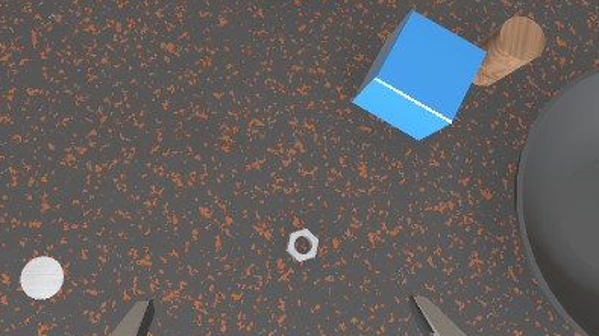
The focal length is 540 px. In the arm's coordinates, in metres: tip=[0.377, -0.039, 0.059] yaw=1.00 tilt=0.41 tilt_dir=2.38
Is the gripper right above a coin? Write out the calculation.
Coin: at (41, 277)
Going straight down, the gripper lands at: (248, 278)
Gap right in the image ~ -0.112 m
Gap up in the image ~ 0.003 m
Image right, in the arm's axes = (cos(yaw), sin(yaw)) = (cos(1.00), sin(1.00)) = (0.540, 0.841)
Image up, in the arm's axes = (-sin(yaw), cos(yaw)) = (-0.841, 0.540)
Move = gap right * image right + gap up * image up = -0.112 * (0.540, 0.841) + 0.003 * (-0.841, 0.540) = (-0.063, -0.093) m
Target = tip + move = (0.377, -0.039) + (-0.063, -0.093) = (0.314, -0.132) m
Distance to move = sqrt((-0.063)**2 + (-0.093)**2) = 0.112 m
Lined up (within 0.02 m)? 0.112 >= 0.02, so no
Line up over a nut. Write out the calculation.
Nut: at (311, 244)
Going straight down, the gripper lands at: (248, 278)
Gap right in the image ~ 0.036 m
Gap up in the image ~ 0.018 m
Image right, in the arm's axes = (cos(yaw), sin(yaw)) = (cos(1.00), sin(1.00)) = (0.540, 0.841)
Image up, in the arm's axes = (-sin(yaw), cos(yaw)) = (-0.841, 0.540)
Move = gap right * image right + gap up * image up = 0.036 * (0.540, 0.841) + 0.018 * (-0.841, 0.540) = (0.004, 0.040) m
Target = tip + move = (0.377, -0.039) + (0.004, 0.040) = (0.381, 0.001) m
Distance to move = sqrt(0.004**2 + 0.040**2) = 0.040 m
Already lined up (within 0.02 m)? 0.040 >= 0.02, so no
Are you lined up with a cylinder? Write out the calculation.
Cylinder: at (508, 49)
Going straight down, the gripper lands at: (248, 278)
Gap right in the image ~ 0.141 m
Gap up in the image ~ 0.123 m
Image right, in the arm's axes = (cos(yaw), sin(yaw)) = (cos(1.00), sin(1.00)) = (0.540, 0.841)
Image up, in the arm's axes = (-sin(yaw), cos(yaw)) = (-0.841, 0.540)
Move = gap right * image right + gap up * image up = 0.141 * (0.540, 0.841) + 0.123 * (-0.841, 0.540) = (-0.027, 0.185) m
Target = tip + move = (0.377, -0.039) + (-0.027, 0.185) = (0.350, 0.146) m
Distance to move = sqrt((-0.027)**2 + 0.185**2) = 0.187 m
Lined up (within 0.02 m)? 0.187 >= 0.02, so no
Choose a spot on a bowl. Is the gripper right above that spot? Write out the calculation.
Bowl: at (592, 208)
Going straight down, the gripper lands at: (248, 278)
Gap right in the image ~ 0.208 m
Gap up in the image ~ 0.039 m
Image right, in the arm's axes = (cos(yaw), sin(yaw)) = (cos(1.00), sin(1.00)) = (0.540, 0.841)
Image up, in the arm's axes = (-sin(yaw), cos(yaw)) = (-0.841, 0.540)
Move = gap right * image right + gap up * image up = 0.208 * (0.540, 0.841) + 0.039 * (-0.841, 0.540) = (0.080, 0.196) m
Target = tip + move = (0.377, -0.039) + (0.080, 0.196) = (0.457, 0.157) m
Distance to move = sqrt(0.080**2 + 0.196**2) = 0.212 m
Lined up (within 0.02 m)? 0.212 >= 0.02, so no
